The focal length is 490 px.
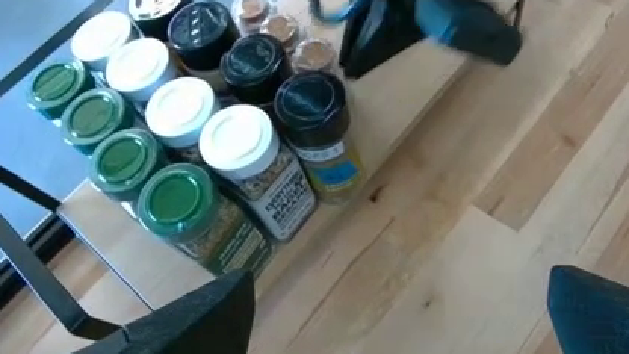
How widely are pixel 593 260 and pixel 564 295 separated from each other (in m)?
0.308

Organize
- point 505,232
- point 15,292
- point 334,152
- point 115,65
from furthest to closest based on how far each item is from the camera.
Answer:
point 15,292
point 505,232
point 115,65
point 334,152

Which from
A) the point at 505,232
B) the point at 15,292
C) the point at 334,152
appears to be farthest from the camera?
the point at 15,292

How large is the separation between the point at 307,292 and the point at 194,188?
0.155 meters

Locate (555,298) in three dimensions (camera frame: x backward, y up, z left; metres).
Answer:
(-0.100, -0.026, -0.052)

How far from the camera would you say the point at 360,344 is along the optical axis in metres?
0.362

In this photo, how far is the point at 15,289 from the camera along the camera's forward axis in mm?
447

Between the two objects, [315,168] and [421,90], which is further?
[421,90]

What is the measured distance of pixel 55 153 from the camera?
5.274 feet

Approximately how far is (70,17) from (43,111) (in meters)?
1.818

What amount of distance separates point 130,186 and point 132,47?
107mm

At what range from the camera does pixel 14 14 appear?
6.539 feet

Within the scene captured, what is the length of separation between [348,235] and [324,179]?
0.087 m

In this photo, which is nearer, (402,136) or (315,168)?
(315,168)

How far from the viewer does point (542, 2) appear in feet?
1.590

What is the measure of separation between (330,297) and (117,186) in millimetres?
181

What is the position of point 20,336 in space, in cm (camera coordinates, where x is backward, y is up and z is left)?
(-42.8, -13.7, 25.1)

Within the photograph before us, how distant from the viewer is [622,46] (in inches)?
17.33

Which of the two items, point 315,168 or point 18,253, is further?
point 315,168

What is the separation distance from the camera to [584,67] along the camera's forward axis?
0.438 metres

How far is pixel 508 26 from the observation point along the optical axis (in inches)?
9.53

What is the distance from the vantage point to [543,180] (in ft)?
1.287

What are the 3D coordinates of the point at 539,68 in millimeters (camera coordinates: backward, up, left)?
(-447, 101, -210)
